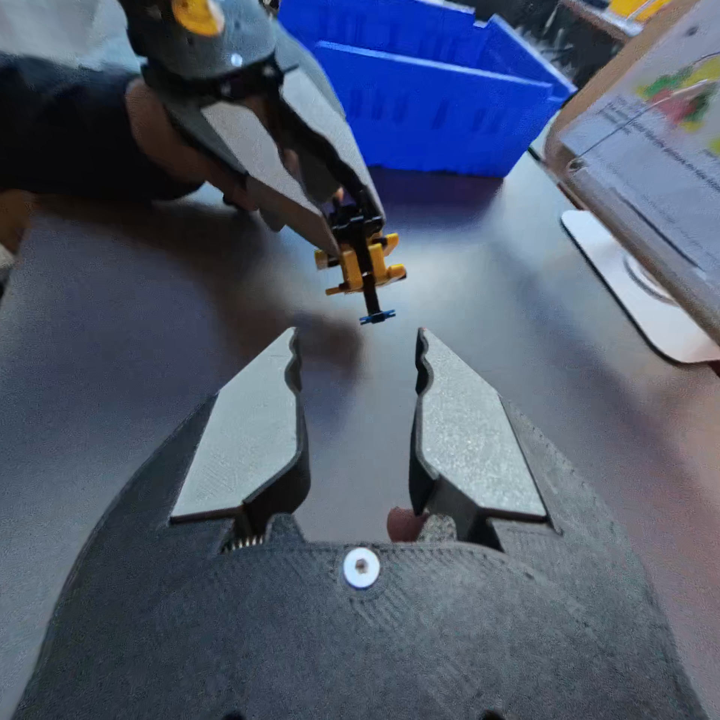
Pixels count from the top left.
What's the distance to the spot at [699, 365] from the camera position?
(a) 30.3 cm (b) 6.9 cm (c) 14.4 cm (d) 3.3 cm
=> a
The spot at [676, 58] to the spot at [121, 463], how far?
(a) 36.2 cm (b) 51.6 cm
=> b
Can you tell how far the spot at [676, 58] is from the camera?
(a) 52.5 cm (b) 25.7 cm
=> b
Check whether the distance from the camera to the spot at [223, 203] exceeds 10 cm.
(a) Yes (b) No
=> a
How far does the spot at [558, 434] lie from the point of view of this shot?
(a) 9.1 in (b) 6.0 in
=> a
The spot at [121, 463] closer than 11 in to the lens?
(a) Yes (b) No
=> a
